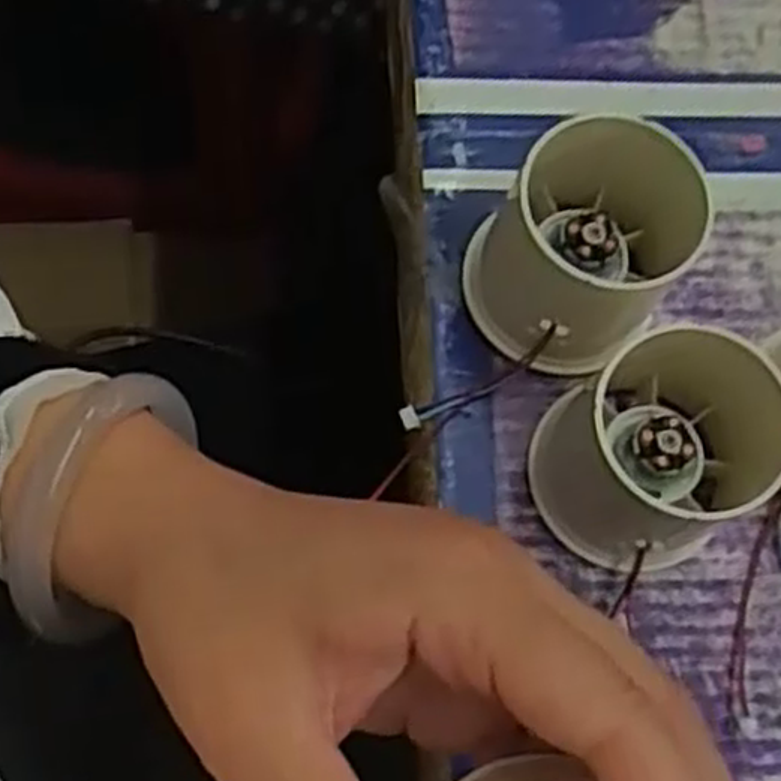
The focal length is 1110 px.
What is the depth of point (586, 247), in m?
0.285
